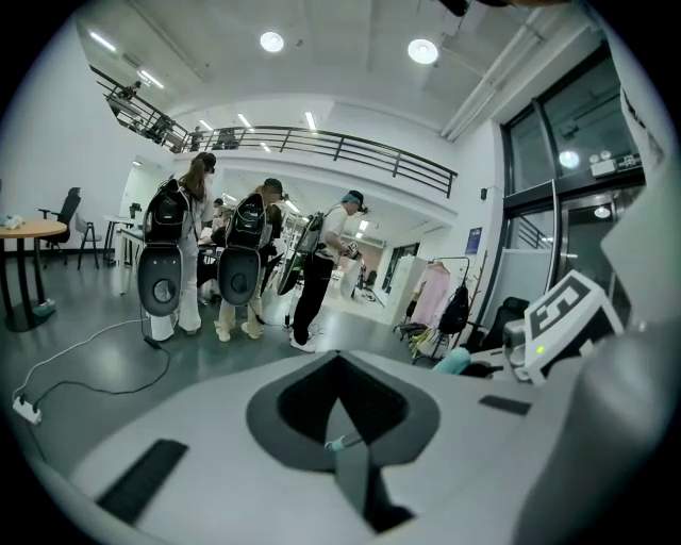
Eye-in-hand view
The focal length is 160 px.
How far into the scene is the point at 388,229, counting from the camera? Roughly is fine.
I'd say 401 centimetres.
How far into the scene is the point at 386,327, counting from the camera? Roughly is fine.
I'd say 285 centimetres.
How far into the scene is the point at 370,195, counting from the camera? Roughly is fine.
I'd say 267 centimetres.
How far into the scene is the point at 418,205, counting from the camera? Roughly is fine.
I'd say 265 centimetres.
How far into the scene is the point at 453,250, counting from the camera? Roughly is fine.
I'd say 239 centimetres.
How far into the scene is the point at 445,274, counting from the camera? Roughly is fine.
I'd say 217 centimetres.
